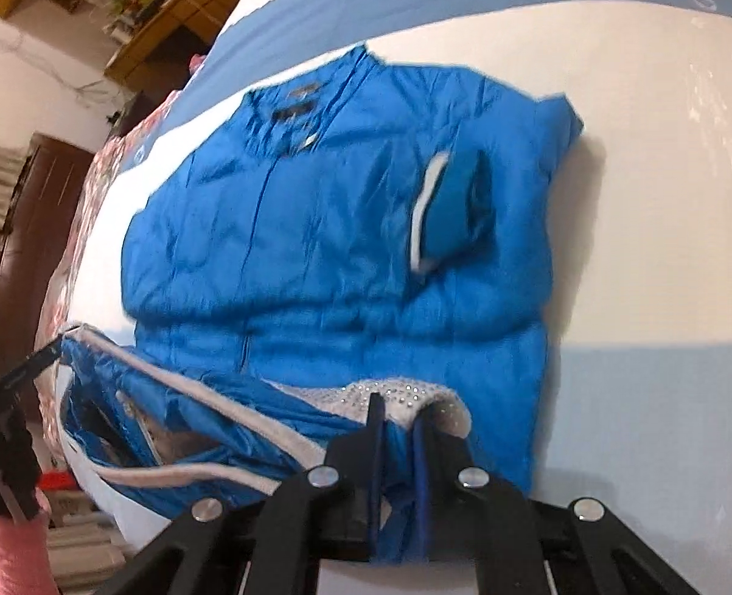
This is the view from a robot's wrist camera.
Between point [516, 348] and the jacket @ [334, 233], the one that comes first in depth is point [516, 348].
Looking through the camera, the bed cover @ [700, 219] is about 17.9 cm away.
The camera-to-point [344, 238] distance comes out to 25.4 cm.
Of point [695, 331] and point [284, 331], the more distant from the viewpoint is point [284, 331].
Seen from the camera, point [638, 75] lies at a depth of 22.2 cm.
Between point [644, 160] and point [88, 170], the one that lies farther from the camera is point [88, 170].
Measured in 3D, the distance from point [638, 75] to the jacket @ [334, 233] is 30.0 cm.
